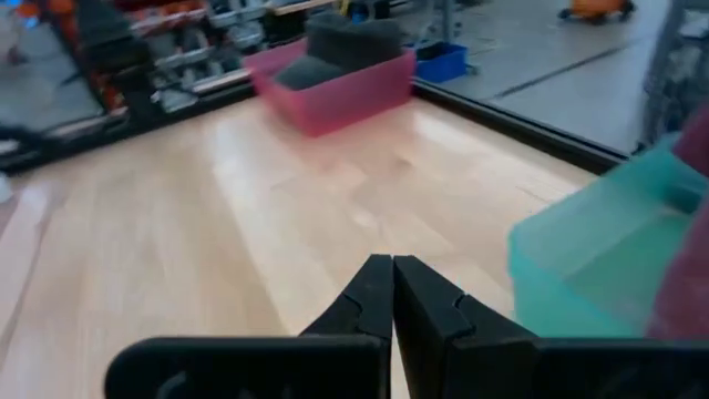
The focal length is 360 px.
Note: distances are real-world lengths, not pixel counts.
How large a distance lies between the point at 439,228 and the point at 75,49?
0.555m

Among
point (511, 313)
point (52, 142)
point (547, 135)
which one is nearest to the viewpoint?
point (511, 313)

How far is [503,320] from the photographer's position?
0.214ft

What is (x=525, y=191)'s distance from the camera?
0.330 meters

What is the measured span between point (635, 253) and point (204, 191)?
0.392m

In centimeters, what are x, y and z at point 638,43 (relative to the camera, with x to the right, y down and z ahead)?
(227.0, -128.0, 288.7)

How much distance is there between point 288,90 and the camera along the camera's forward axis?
1.444ft

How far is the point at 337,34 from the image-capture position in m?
0.484

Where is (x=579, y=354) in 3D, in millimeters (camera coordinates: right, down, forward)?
(23, 15, 36)

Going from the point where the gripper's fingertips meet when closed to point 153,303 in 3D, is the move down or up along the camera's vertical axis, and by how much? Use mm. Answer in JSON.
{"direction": "down", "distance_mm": 59}

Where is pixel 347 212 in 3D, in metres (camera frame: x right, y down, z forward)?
(-0.008, 0.009, 0.339)

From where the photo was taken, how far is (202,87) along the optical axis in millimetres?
629

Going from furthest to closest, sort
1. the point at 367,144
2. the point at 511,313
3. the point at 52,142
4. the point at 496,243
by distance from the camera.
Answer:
the point at 52,142, the point at 367,144, the point at 496,243, the point at 511,313

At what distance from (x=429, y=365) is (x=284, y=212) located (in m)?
0.294

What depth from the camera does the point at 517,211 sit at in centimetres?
31.0

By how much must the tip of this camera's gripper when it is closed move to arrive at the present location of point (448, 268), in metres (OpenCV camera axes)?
(0.058, 0.030, 0.161)

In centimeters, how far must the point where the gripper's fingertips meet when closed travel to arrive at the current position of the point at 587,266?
18.3

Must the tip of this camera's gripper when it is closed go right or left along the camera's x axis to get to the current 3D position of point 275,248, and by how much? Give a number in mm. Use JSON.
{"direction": "left", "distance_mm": 80}

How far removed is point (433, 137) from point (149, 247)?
32.3cm

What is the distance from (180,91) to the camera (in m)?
0.618

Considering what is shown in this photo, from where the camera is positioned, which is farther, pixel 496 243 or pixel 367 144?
pixel 367 144

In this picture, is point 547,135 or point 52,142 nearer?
point 547,135

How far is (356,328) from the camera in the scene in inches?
2.44

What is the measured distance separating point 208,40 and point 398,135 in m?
1.920

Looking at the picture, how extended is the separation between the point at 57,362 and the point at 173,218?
15.4cm

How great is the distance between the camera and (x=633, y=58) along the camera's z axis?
2.677 m

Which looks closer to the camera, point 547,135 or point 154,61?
point 547,135
